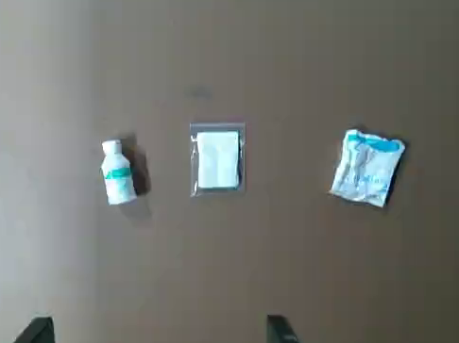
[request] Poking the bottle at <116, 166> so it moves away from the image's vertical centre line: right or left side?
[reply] right
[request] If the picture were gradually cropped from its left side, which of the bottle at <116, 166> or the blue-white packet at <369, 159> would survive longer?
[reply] the blue-white packet
